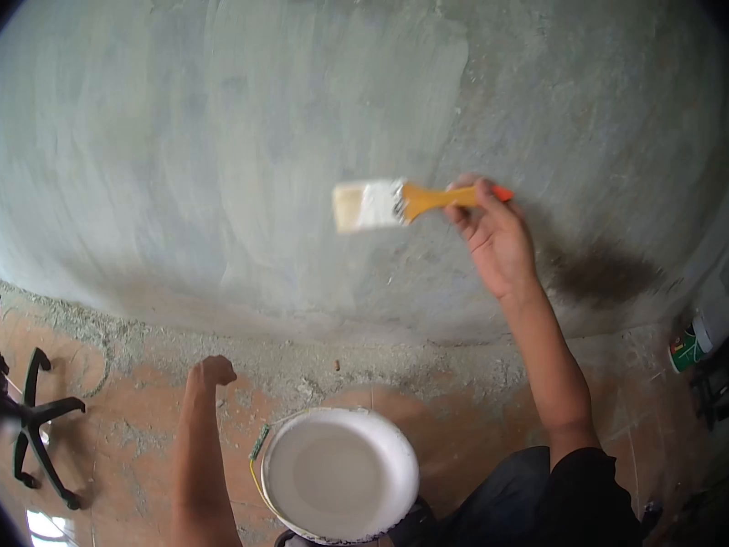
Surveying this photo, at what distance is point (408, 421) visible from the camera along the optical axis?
69.0 cm

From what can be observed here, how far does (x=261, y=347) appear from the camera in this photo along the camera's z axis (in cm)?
75.7

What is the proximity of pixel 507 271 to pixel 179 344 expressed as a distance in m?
0.86

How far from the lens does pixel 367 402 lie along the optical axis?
2.327 ft

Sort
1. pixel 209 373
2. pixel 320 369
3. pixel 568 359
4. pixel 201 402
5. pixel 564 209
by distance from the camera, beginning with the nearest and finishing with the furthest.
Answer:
pixel 568 359
pixel 201 402
pixel 209 373
pixel 564 209
pixel 320 369

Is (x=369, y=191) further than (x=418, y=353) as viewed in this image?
No

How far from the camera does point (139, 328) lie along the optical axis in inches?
26.86

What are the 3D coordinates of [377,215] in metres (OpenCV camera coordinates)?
(0.014, -0.062, 0.294)

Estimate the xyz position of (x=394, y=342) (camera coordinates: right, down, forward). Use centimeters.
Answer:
(8.9, 20.6, 81.9)

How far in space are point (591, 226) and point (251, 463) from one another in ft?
2.97

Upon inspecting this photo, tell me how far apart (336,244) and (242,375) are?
47.0 centimetres

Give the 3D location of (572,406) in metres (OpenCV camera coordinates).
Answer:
(0.262, 0.168, 0.249)

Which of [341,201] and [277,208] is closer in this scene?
[341,201]

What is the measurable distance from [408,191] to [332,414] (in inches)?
17.05

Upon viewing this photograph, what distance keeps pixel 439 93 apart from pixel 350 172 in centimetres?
18.4

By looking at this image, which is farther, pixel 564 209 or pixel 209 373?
pixel 564 209

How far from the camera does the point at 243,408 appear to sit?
622 millimetres

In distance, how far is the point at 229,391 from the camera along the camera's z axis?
64.3cm

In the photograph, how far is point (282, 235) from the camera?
19.62 inches

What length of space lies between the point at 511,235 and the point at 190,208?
0.50 metres

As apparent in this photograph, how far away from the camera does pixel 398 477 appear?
18.06 inches

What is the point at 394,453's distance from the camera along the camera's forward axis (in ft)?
1.58

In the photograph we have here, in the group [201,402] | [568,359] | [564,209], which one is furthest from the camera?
[564,209]
